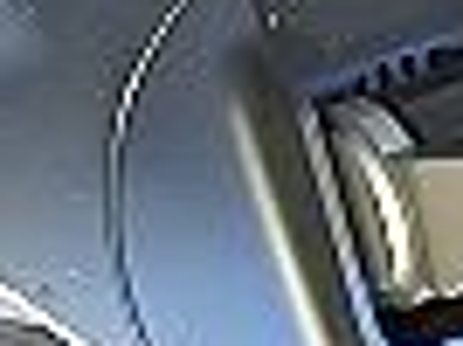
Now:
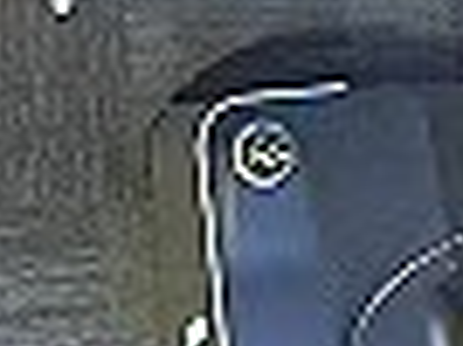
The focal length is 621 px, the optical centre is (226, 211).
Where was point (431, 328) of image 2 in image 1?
[232, 117]
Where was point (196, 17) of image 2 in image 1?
out of view
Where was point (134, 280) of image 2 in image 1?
out of view
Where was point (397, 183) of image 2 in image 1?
out of view
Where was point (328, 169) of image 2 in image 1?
out of view
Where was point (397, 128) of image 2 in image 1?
out of view
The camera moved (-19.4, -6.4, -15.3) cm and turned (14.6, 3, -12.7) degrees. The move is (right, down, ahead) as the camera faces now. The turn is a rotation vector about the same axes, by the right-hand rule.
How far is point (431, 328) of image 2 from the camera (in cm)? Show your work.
Same point in image 1: (232, 117)
Lens distortion: small
Without the rotation = (232, 117) rotated by (-14.6, -3, 12.7) degrees = (203, 275)
Shift in x = 203 − 431 = -228 px
Pixels from centre = 203 − 226 = -23 px
Depth = (focal length × move right − pixels from centre × move ahead) / shift = (621 × (-19.4) − (-23) × (-15.3)) / (-228) = (-12047.4 − 351.9) / (-228) = -12399.3 / (-228) = 54.4 cm
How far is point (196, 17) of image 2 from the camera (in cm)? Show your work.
Same point in image 1: out of view, so can't triangulate
Estimated depth ≈ 79.5 cm
